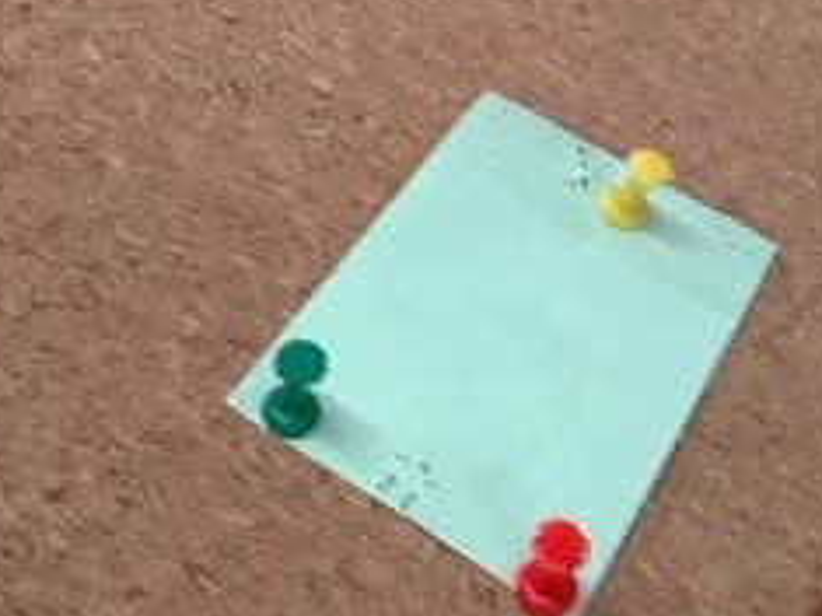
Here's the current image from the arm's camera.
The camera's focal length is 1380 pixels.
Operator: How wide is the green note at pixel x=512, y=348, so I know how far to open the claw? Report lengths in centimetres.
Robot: 5.1 cm
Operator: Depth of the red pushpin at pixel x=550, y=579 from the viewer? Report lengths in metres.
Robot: 0.159 m
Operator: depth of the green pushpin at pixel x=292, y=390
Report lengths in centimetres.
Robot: 17.1 cm
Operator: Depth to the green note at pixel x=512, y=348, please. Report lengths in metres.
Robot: 0.185 m
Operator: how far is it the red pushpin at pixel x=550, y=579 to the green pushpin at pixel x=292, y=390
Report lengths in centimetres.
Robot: 3.8 cm
